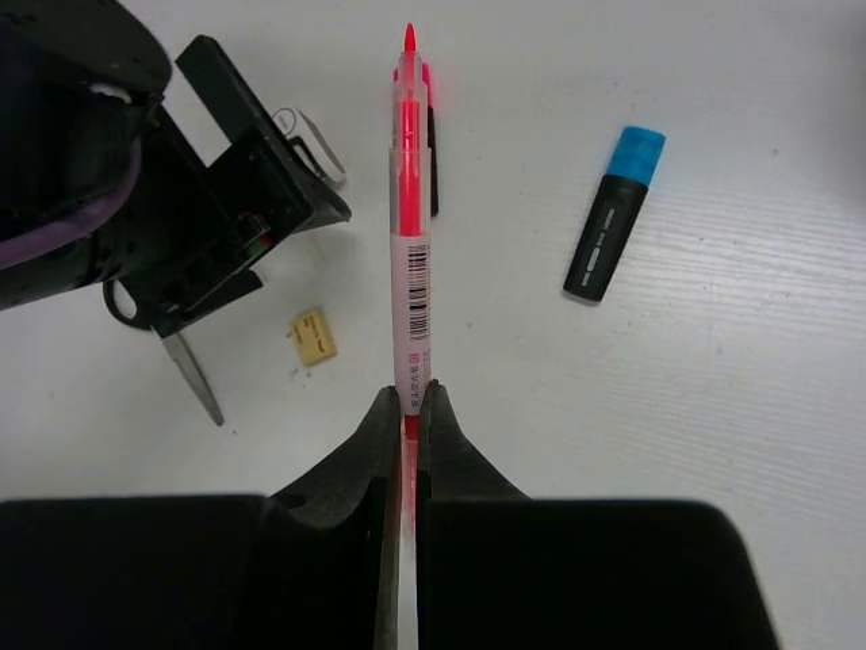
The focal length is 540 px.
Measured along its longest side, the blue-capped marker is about eleven centimetres.
